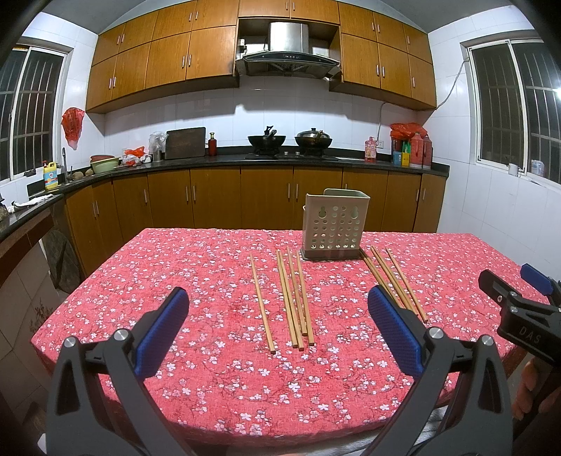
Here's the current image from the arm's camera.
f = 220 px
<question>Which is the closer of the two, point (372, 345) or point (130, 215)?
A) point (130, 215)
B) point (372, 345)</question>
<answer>B</answer>
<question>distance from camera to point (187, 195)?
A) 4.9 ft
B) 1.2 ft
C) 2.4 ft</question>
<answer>A</answer>
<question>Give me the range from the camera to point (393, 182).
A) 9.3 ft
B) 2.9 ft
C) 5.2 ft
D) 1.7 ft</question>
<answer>C</answer>
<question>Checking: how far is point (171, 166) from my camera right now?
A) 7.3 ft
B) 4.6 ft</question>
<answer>B</answer>
